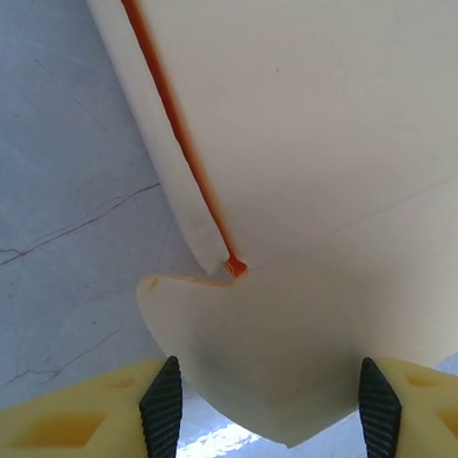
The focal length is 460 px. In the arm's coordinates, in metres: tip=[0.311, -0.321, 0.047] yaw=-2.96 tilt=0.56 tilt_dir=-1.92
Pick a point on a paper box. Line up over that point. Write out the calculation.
Paper box: at (389, 127)
Spot straight below the gripper: (242, 350)
Gap right in the image: about 0.040 m
Gap up in the image: about 0.058 m
Image right, in the arm's axes = (cos(yaw), sin(yaw)) = (cos(-2.96), sin(-2.96)) = (-0.984, -0.181)
Image up, in the arm's axes = (-sin(yaw), cos(yaw)) = (0.181, -0.984)
Move = gap right * image right + gap up * image up = 0.040 * (-0.984, -0.181) + 0.058 * (0.181, -0.984) = (-0.029, -0.064) m
Target = tip + move = (0.311, -0.321) + (-0.029, -0.064) = (0.282, -0.385) m
Length of the move = sqrt((-0.029)^2 + (-0.064)^2) = 0.070 m
Lined up already (within 0.02 m)? 0.070 >= 0.02, so no
